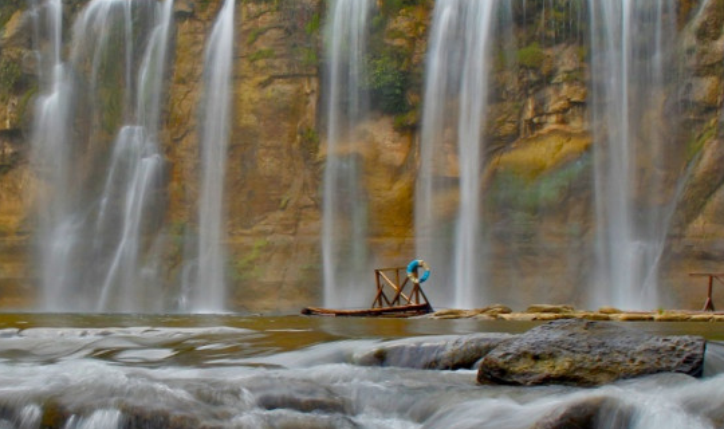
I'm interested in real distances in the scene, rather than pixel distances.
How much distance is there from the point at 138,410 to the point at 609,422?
311 cm

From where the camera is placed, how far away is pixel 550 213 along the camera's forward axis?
82.3 feet

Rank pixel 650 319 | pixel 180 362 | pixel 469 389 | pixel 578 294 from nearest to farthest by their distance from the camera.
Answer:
pixel 469 389, pixel 180 362, pixel 650 319, pixel 578 294

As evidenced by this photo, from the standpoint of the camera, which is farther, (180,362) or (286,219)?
(286,219)

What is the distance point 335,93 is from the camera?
87.0ft

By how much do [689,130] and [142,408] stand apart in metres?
19.0

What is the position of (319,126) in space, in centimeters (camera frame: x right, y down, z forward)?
(-99, -202, 2647)

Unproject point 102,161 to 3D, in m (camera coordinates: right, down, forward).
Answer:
(-6.27, -1.29, 27.20)

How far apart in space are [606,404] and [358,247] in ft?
59.5

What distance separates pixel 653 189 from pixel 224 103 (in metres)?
9.62

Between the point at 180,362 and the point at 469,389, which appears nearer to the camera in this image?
the point at 469,389

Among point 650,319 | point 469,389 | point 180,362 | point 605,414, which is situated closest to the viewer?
point 605,414

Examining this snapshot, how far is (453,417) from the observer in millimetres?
7938

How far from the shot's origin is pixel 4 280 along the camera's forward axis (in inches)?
1039

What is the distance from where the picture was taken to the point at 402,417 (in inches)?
322

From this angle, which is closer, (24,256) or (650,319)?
(650,319)

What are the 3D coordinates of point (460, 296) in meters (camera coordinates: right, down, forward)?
(2.04, 1.74, 24.72)

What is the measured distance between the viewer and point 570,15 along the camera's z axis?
83.6 ft

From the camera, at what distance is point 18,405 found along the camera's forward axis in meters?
8.27

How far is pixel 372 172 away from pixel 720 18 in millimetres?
7812

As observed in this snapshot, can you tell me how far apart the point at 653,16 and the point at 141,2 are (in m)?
11.6

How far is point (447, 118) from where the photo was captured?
2573 cm

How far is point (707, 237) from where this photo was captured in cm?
2397
